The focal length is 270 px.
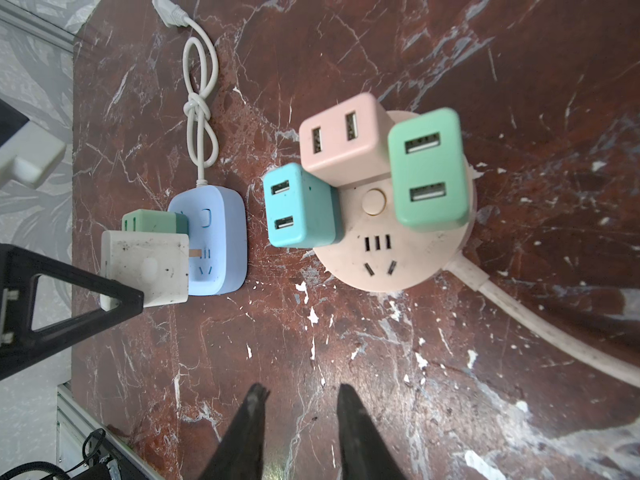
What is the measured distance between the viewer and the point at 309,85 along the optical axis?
226mm

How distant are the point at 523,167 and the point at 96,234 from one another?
591mm

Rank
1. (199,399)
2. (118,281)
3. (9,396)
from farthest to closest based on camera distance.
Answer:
(9,396) → (199,399) → (118,281)

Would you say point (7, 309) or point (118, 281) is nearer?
point (7, 309)

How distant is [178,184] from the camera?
0.322 m

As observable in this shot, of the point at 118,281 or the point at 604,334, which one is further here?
the point at 118,281

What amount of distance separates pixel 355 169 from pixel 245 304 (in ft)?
0.583

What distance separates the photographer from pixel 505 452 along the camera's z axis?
0.156m

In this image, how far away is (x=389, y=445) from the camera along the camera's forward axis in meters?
0.187

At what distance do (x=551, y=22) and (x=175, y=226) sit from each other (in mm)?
288

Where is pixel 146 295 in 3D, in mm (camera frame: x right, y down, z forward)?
(-129, 38, 189)

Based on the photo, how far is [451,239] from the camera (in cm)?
14.5

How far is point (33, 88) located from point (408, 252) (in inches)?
32.70

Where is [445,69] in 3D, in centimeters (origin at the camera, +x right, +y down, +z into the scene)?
(7.7, -9.9, 17.5)

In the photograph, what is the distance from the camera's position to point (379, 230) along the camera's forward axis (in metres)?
0.164

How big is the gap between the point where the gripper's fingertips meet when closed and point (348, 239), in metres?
0.098

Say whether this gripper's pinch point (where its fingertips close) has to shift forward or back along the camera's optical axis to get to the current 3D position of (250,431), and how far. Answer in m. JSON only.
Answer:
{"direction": "back", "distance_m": 0.024}

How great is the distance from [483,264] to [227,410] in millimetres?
264

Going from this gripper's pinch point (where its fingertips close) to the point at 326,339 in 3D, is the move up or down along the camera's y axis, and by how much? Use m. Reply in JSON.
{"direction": "down", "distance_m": 0.022}

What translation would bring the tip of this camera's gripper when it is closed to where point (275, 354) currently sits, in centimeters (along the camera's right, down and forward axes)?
(-3.2, 4.5, 14.5)

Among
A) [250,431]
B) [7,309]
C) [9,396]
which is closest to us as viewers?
[250,431]

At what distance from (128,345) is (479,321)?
45.0cm

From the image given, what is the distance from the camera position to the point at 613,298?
0.138 meters

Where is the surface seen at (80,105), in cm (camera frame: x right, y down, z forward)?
(-48.3, -25.3, 50.5)

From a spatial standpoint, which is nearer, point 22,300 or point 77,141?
point 22,300

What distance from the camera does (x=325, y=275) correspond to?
0.706ft

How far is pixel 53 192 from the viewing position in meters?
0.556
